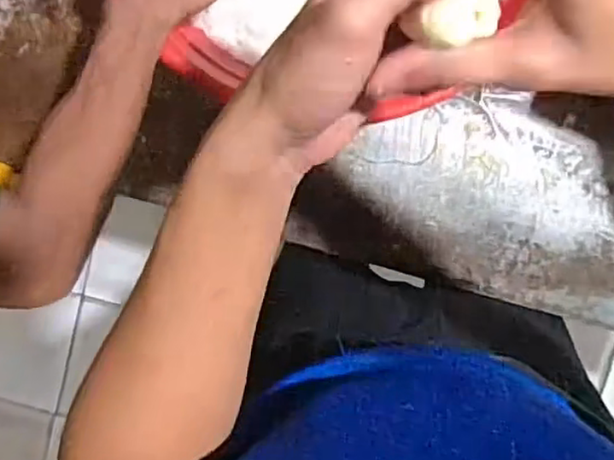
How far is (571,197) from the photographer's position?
0.728m

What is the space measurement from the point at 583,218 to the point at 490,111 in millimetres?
155

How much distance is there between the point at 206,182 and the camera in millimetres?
298

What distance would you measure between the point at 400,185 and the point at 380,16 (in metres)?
0.483

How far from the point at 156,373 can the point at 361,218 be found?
44.3 cm

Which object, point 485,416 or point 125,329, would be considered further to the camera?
point 485,416

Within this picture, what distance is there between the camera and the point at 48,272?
48.5cm

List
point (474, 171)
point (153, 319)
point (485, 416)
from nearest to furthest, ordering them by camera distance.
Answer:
point (153, 319) → point (485, 416) → point (474, 171)

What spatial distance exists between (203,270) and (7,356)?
1.609m

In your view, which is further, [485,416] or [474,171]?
[474,171]

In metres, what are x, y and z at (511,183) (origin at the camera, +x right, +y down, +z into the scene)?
(0.222, -0.056, 0.726)

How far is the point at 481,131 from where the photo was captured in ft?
2.338

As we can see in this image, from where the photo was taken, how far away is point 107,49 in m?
0.493

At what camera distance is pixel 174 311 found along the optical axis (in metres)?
0.326

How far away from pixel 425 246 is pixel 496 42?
500mm

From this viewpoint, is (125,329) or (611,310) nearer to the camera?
(125,329)

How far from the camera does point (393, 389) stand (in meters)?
0.428

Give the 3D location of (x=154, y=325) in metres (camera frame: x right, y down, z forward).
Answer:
(-0.077, 0.046, 0.330)

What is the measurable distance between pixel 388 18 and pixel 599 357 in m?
1.531

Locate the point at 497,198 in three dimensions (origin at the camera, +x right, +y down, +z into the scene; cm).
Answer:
(20.8, -3.9, 73.0)

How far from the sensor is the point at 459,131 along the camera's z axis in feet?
2.334

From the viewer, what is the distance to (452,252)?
2.442 ft

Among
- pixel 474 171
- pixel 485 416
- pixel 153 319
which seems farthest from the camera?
pixel 474 171
